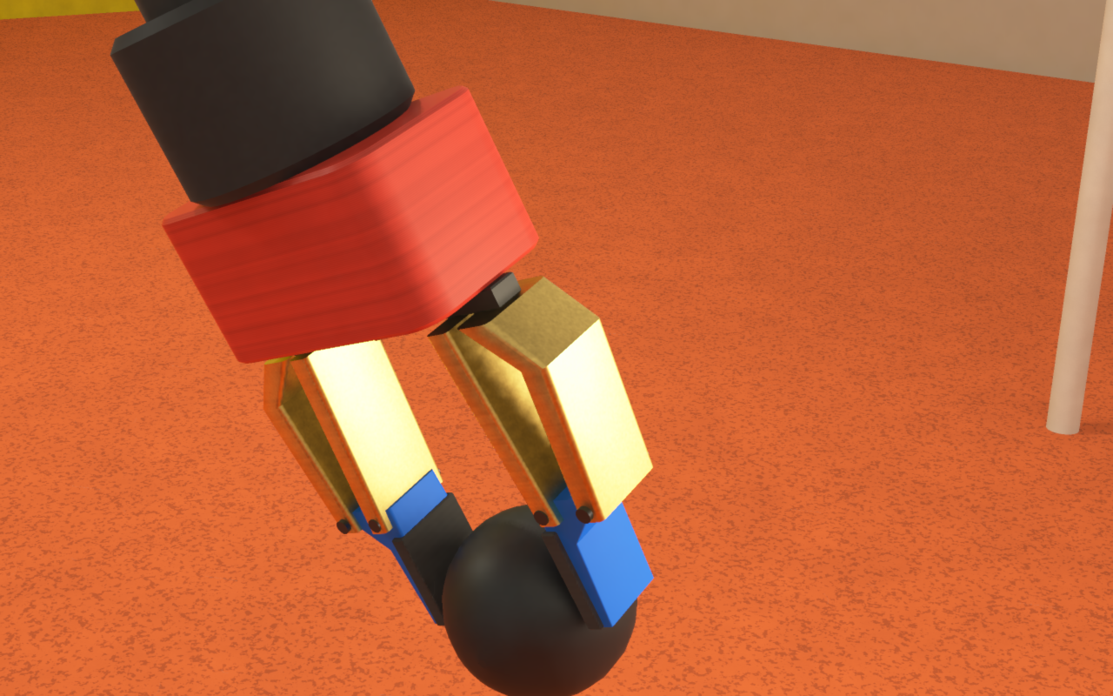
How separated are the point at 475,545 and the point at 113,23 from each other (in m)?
3.812

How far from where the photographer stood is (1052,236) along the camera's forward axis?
196.5 cm

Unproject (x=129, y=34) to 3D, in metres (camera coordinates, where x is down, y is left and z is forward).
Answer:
(-0.075, 0.102, 0.352)

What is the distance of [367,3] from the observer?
1.206ft

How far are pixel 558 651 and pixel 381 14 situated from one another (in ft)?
13.250

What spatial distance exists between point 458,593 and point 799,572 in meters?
0.660

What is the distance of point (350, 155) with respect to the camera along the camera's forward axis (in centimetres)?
34.5

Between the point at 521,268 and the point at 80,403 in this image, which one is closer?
the point at 80,403

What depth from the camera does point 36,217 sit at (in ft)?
6.337

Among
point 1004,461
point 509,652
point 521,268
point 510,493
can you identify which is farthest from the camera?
point 521,268

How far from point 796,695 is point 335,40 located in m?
0.633

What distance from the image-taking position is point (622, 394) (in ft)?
1.243

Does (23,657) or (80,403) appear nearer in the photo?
(23,657)

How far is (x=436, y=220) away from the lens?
1.167 feet

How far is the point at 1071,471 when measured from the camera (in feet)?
3.984

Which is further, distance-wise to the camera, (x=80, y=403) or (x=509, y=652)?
(x=80, y=403)

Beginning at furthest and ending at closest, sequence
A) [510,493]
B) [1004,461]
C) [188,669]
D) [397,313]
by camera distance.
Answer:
1. [1004,461]
2. [510,493]
3. [188,669]
4. [397,313]

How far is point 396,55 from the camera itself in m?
0.376

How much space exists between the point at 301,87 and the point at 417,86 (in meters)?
2.736

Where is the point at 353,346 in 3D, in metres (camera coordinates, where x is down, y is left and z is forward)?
(0.000, 0.058, 0.421)

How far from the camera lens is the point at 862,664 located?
92.0 centimetres

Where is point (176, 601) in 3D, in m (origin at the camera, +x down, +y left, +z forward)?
(0.168, 0.253, 0.975)

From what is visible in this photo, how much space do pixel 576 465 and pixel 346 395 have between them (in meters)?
0.084
